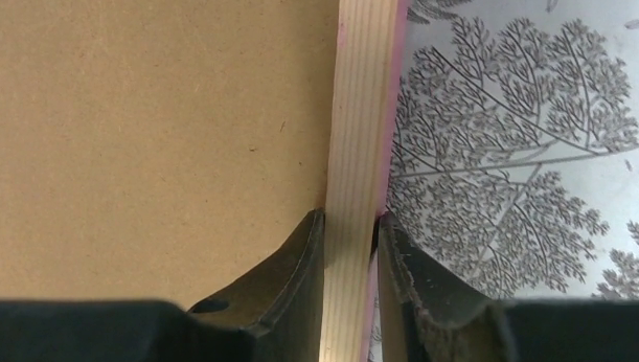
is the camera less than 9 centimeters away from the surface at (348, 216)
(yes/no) No.
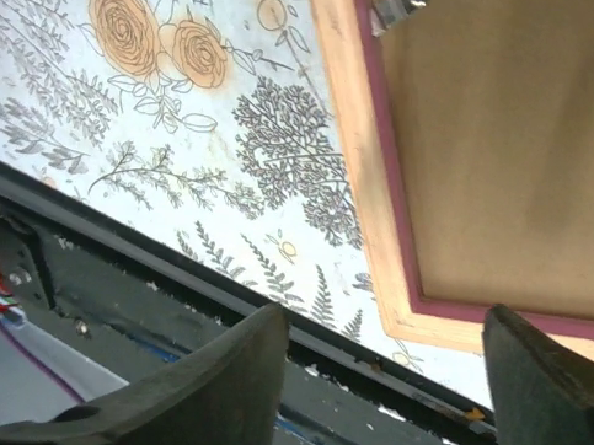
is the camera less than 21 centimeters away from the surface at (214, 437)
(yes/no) Yes.
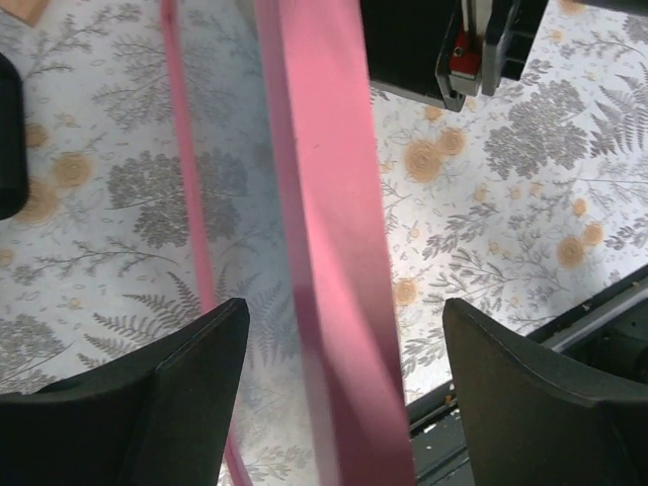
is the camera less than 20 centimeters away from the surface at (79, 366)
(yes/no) No.
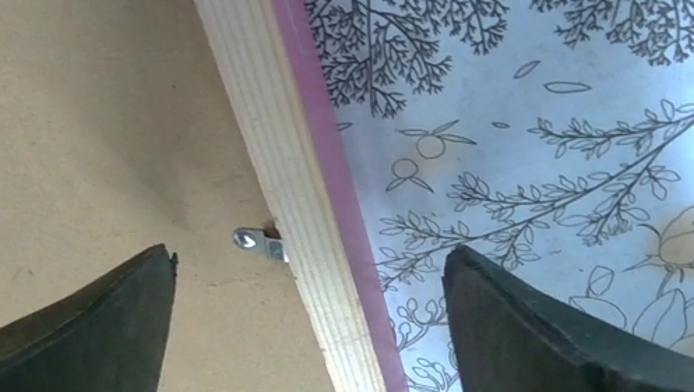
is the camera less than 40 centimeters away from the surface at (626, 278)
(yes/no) Yes.
